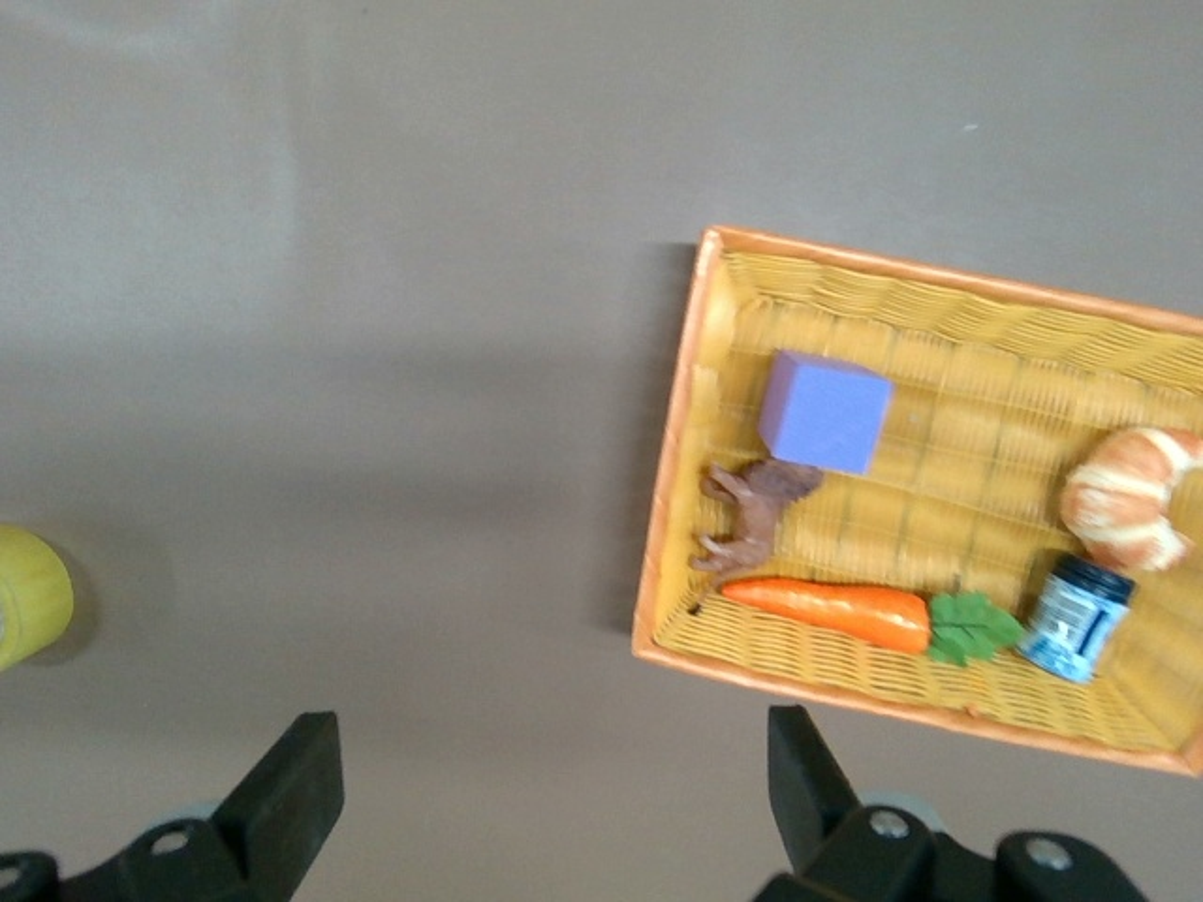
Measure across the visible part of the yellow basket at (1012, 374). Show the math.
Physical size: about 28.5 cm
Edges: (910, 718), (995, 279)
Size in pixels = sqrt((995 - 910)^2 + (718 - 279)^2) = 447 px
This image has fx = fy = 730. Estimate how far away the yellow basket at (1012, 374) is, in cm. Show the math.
Depth = focal length * physical size / size in pixels = 730 * 28.5 / 447 = 46.5 cm
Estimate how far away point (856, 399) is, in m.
0.441
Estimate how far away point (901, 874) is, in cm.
9.3
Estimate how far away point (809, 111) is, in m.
0.480
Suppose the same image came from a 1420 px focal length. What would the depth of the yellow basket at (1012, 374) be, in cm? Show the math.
Depth = focal length * physical size / size in pixels = 1420 * 28.5 / 447 = 90.5 cm
